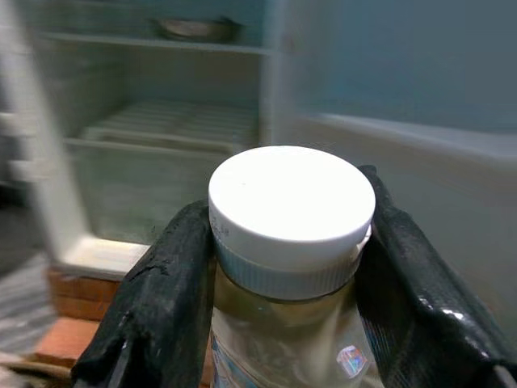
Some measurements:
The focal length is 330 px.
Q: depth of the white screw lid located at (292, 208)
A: 0.069 metres
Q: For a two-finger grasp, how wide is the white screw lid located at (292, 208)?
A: 0.034 metres
